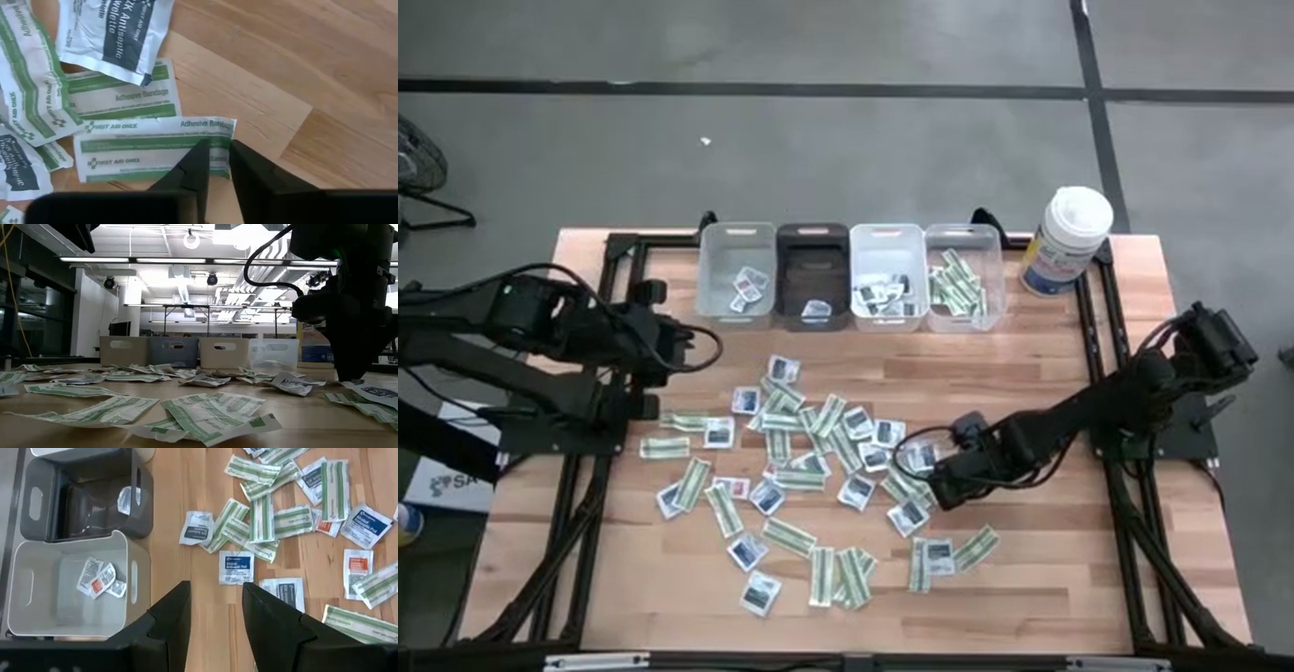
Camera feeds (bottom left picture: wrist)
[request] Give an estimate of the distance between the white bin at pixel [72, 590] and pixel [201, 654]. No need to be exact. Say it as you would aloud.
[reply] Two hundred forty-eight millimetres
[request] Report the point-to-point distance between pixel [367, 563] and pixel [3, 580]. No need to be exact. Say it as you would aloud.
[reply] Two thousand fourteen millimetres
[request] How do pixel [201, 654] and the white bin at pixel [72, 590] compare, which is closer to the camera?
[reply] Pixel [201, 654]
[request] Measured from the camera, is pixel [61, 532] farther than pixel [367, 563]?
[reply] Yes
[request] the depth at pixel [139, 583]? No need to be exact. Say it as you would aloud.
[reply] Three hundred thirty-six millimetres
[request] Which one is more distant from the lens: pixel [70, 635] or pixel [3, 580]?
[reply] Pixel [3, 580]
